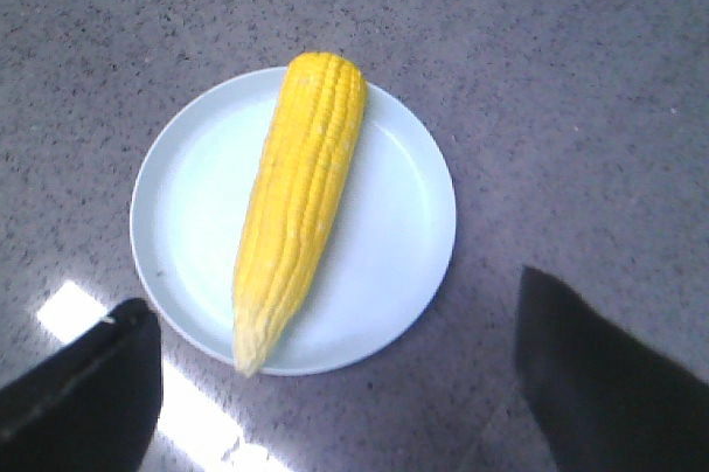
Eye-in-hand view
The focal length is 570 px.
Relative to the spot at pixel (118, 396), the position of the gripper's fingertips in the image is higher.
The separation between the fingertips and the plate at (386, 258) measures 220mm.
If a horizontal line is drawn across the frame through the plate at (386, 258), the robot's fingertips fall below it.
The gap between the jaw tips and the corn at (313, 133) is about 199mm.
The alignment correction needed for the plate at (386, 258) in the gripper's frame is 27mm right and 90mm down.
